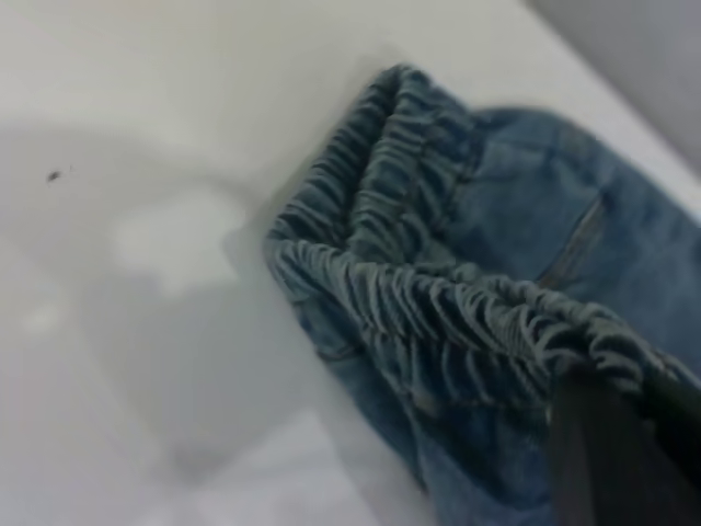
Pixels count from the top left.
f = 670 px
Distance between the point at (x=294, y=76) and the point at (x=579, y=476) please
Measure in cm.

23.7

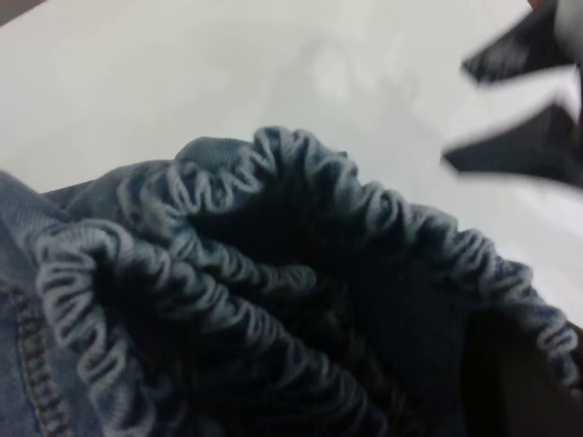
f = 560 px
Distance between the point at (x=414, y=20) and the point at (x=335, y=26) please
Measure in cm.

8.5

